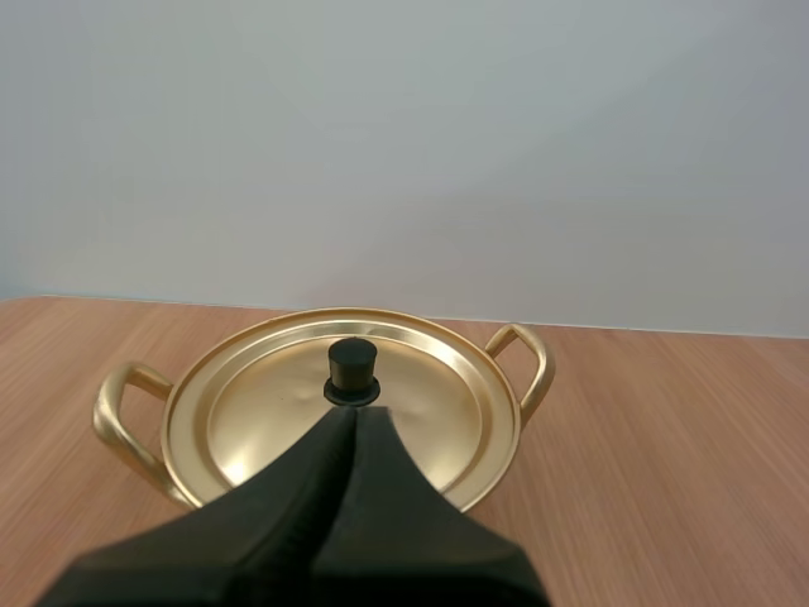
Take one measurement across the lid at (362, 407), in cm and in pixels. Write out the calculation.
Actual span ≈ 16.6 cm
Edge pixels: (169, 405), (519, 410)
Span in pixels = √((519 - 169)² + (410 - 405)²) = 350 px
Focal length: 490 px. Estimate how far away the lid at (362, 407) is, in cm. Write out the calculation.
Distance = focal length · actual span / span in pixels = 490 · 16.6 / 350 = 23.2 cm
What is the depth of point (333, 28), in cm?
33.7
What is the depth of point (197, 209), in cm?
40.5
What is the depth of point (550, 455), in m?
0.312
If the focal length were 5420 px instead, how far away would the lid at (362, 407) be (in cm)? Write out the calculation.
Distance = focal length · actual span / span in pixels = 5420 · 16.6 / 350 = 257.1 cm
